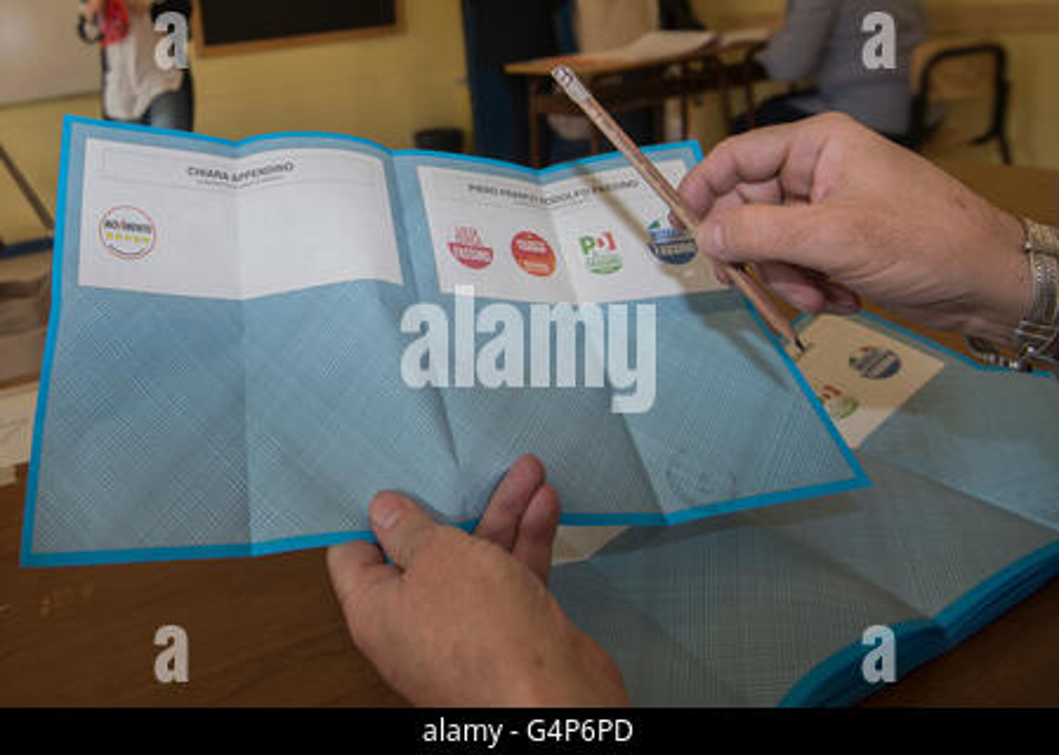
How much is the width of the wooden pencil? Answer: 7 millimeters.
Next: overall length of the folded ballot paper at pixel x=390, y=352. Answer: 344 millimeters.
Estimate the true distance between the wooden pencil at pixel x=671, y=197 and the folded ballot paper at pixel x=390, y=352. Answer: 159 millimeters.
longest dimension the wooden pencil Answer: 181 millimeters.
